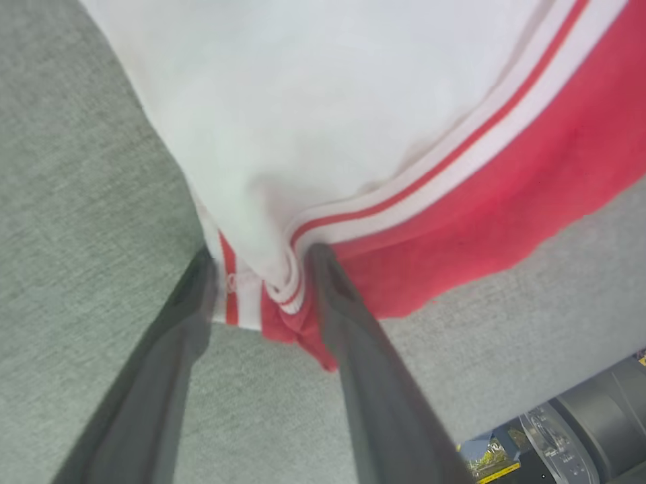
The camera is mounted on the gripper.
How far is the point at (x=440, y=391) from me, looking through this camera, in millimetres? about 138 mm
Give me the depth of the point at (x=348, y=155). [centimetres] about 8.8 cm
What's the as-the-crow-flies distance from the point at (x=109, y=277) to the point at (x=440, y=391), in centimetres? about 12.9 cm
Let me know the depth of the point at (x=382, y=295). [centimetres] about 11.0 cm
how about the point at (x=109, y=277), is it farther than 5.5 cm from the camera yes
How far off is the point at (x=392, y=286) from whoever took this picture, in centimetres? about 11.0 cm
